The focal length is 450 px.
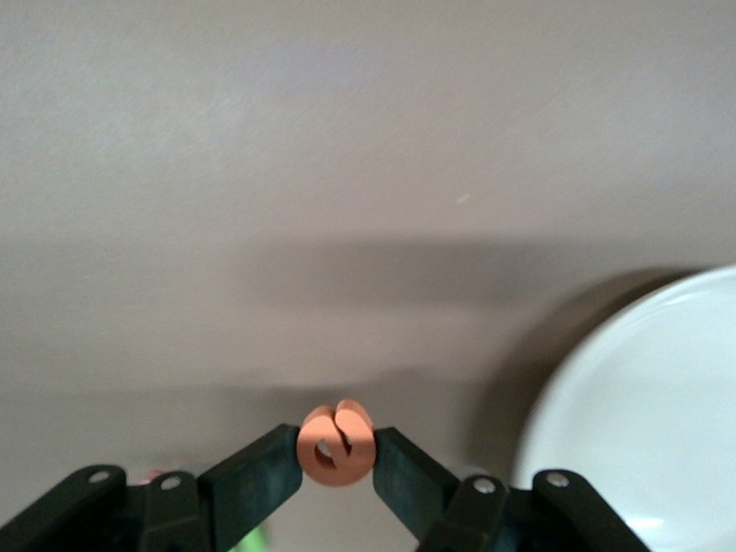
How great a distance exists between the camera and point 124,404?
0.201 m

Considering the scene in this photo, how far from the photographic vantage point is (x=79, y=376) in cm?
19.7

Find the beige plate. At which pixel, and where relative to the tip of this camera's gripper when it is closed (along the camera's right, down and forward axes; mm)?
[643,403], offset (141, 0, 47)

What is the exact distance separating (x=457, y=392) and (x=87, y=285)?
172 millimetres

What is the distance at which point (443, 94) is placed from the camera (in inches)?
7.30

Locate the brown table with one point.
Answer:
[345,173]

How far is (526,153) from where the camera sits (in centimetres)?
19.2

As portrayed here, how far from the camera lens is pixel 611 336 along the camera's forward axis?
7.47 inches

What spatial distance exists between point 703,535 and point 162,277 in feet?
0.978

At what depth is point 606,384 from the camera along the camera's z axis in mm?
205

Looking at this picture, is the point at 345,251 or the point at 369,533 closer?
the point at 345,251

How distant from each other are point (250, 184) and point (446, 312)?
10.3 centimetres

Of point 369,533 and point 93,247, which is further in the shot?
point 369,533

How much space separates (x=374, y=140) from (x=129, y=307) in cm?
12.8

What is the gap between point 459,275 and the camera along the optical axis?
200mm

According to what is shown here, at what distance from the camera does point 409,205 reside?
0.193 m

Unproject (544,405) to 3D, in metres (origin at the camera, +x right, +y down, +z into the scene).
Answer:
(0.073, 0.054, 0.186)

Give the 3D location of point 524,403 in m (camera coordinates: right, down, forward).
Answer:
(0.074, 0.060, 0.214)

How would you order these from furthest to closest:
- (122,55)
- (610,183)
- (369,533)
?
(369,533) → (610,183) → (122,55)
